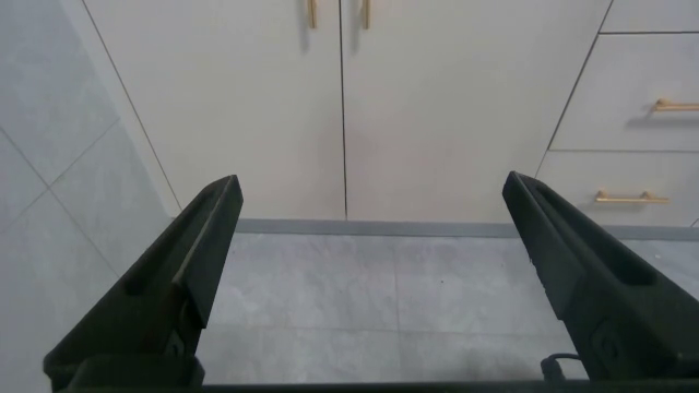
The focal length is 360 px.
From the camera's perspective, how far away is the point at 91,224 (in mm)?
622

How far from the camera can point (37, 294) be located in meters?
0.520

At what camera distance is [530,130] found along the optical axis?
27.71 inches

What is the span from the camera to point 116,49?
23.77 inches

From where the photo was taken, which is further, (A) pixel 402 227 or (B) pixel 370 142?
(A) pixel 402 227

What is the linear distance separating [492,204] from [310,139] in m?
0.458

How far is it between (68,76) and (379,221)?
0.678 m

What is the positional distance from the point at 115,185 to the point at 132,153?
84mm

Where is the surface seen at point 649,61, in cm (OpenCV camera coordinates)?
(52.2, -23.9, 60.9)

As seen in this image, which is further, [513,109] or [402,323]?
[402,323]

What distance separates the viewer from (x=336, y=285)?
0.901 meters

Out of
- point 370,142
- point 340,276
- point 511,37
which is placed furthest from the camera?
point 340,276

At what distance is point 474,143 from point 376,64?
0.873 ft

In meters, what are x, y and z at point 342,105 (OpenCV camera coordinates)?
(-0.011, -0.180, 0.678)

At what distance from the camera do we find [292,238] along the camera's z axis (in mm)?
1003

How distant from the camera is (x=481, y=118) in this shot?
2.263ft

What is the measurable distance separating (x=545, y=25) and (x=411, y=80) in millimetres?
227

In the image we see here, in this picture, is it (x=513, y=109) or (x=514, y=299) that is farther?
(x=514, y=299)

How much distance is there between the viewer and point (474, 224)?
96.9 cm

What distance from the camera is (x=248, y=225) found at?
0.995 metres

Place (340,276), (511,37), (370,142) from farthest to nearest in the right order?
(340,276) → (370,142) → (511,37)

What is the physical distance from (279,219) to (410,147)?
37.7 cm

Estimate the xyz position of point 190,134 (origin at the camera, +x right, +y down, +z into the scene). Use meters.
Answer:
(-0.321, -0.132, 0.724)
